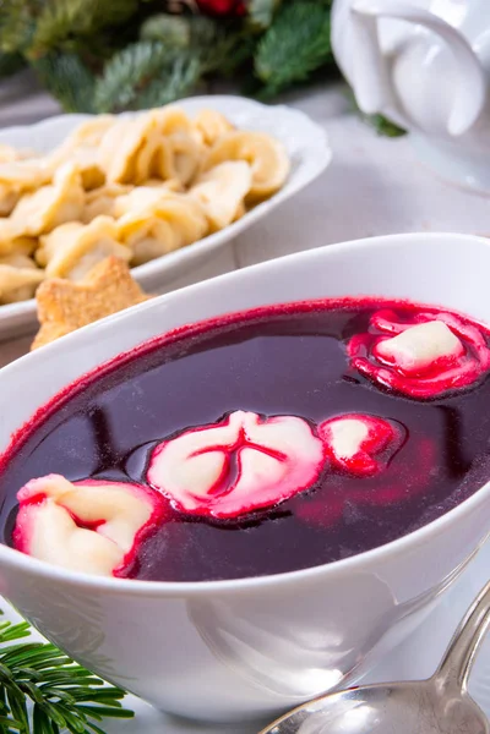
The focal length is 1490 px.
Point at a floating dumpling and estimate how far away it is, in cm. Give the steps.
Position in the image: (85, 522)
Opposite edges: (16, 522), (159, 519)
Span in pixels = √((159 − 16)² + (522 − 519)²) = 143 px
True span ≈ 3.3 cm
Distance = focal length × true span ÷ span in pixels = 1490 × 3.3 ÷ 143 = 34.4 cm
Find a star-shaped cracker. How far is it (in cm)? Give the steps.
Position in the image: (85, 300)
Opposite edges: (39, 321), (131, 277)
Span in pixels = √((131 − 39)² + (321 − 277)²) = 102 px
True span ≈ 3.0 cm
Distance = focal length × true span ÷ span in pixels = 1490 × 3.0 ÷ 102 = 43.8 cm
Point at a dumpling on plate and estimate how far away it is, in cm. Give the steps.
Position in the image: (80, 247)
Opposite edges: (37, 259), (116, 236)
Span in pixels = √((116 − 37)² + (259 − 236)²) = 82 px
True span ≈ 2.9 cm
Distance = focal length × true span ÷ span in pixels = 1490 × 2.9 ÷ 82 = 52.7 cm
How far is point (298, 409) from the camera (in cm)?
36.7
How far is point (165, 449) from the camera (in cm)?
35.7
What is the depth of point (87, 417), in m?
0.37
